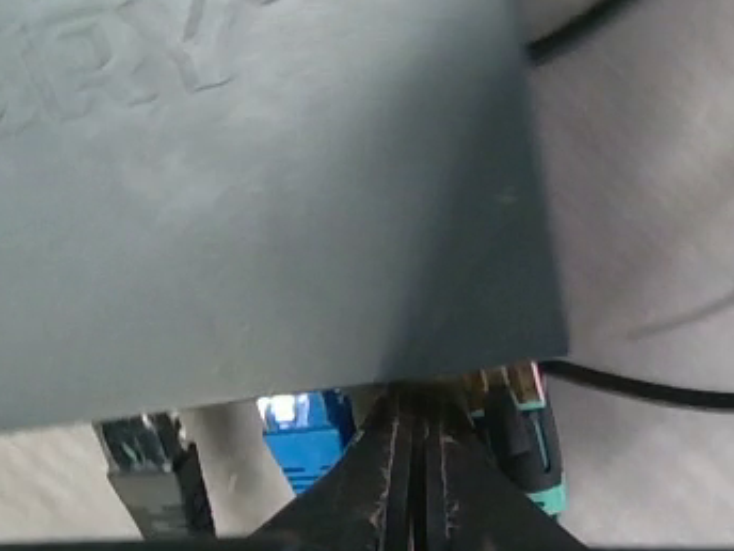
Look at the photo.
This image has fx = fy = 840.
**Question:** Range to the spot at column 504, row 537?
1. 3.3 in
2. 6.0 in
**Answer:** 1

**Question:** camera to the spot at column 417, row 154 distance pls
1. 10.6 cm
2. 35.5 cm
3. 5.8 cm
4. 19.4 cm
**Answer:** 1

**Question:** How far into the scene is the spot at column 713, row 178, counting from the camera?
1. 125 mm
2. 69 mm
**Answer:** 1

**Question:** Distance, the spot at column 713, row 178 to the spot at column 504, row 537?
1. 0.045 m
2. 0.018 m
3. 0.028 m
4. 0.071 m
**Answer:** 4

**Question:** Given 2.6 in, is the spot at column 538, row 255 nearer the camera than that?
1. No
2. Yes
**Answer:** 1

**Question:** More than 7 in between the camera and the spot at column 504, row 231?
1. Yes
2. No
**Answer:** 2

